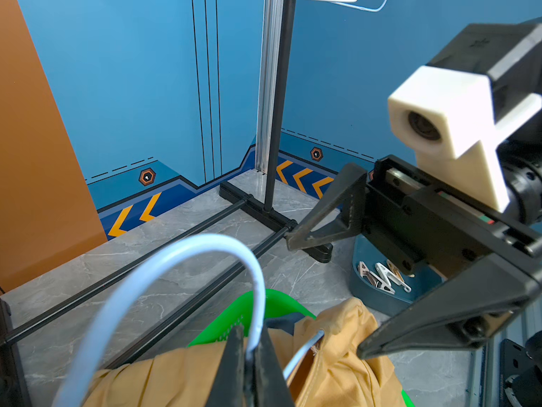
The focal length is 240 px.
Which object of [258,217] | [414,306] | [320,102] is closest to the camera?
[414,306]

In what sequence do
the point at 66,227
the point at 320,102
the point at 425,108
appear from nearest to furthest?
1. the point at 425,108
2. the point at 66,227
3. the point at 320,102

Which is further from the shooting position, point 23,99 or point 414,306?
point 23,99

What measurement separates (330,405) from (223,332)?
158 millimetres

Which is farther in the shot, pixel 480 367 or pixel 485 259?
pixel 480 367

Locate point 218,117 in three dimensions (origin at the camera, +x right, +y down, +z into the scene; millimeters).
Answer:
(-164, -249, 721)

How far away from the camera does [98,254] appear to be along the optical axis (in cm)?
52.0

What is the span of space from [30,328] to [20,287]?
0.449 ft

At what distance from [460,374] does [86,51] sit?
83.4 cm

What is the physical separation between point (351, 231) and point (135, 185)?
558mm

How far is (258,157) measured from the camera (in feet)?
3.105

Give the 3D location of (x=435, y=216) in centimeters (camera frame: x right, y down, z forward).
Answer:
(9.8, 0.8, 15.2)

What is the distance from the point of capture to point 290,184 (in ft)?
3.091

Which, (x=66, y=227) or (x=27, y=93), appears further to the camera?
(x=66, y=227)

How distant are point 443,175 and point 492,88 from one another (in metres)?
0.065

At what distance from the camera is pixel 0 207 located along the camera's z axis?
384 mm

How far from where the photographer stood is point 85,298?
0.412 metres

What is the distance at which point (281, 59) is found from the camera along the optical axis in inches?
18.28

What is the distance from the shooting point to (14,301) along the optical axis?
41.1 cm

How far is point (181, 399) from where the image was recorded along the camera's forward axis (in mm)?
247

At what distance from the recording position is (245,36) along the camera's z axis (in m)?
0.688

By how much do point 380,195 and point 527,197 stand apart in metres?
0.079

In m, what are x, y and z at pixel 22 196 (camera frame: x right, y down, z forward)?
(-0.465, -0.012, 0.404)
